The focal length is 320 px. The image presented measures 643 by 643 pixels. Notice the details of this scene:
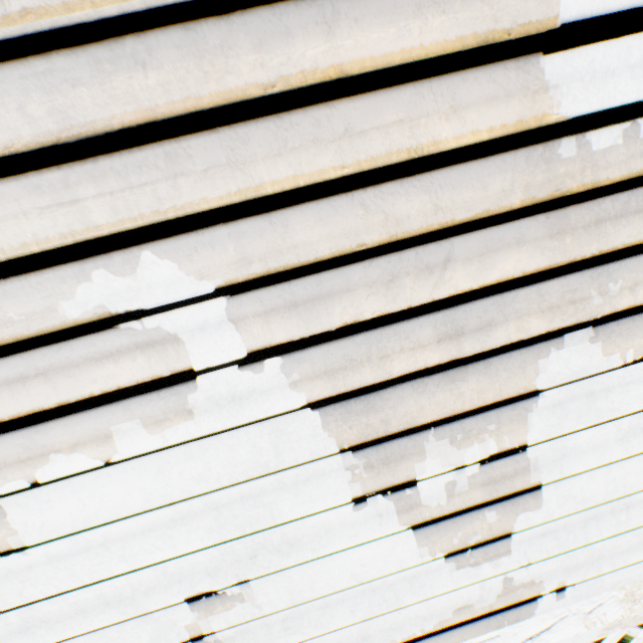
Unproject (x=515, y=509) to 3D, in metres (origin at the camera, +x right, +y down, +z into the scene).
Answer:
(0.86, 0.83, 1.42)

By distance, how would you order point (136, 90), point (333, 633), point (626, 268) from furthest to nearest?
point (333, 633), point (626, 268), point (136, 90)

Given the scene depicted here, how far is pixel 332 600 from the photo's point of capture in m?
1.42

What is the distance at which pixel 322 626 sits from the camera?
4.79ft

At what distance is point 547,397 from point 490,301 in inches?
19.7

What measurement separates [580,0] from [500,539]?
6.48 ft

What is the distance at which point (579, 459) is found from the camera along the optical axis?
4.57 feet

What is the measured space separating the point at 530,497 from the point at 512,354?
723 millimetres

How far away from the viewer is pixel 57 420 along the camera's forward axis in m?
1.03

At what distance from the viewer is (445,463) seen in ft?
4.25

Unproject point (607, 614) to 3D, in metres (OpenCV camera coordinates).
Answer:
(1.42, 1.46, 1.60)

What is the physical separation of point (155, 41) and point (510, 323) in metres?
1.35

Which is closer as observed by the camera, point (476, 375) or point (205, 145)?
point (205, 145)

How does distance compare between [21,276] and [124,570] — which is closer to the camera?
[21,276]

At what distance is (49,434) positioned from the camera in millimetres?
1038

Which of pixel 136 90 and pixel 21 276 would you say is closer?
pixel 136 90

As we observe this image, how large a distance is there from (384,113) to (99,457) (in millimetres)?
1410

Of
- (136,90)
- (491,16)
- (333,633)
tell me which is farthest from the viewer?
(333,633)

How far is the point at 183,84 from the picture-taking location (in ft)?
2.72

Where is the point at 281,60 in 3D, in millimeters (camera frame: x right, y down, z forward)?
(-104, -685, 845)

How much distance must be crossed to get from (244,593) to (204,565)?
233 millimetres

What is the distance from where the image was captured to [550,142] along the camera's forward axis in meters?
1.00

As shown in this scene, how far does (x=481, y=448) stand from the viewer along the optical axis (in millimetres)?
1302
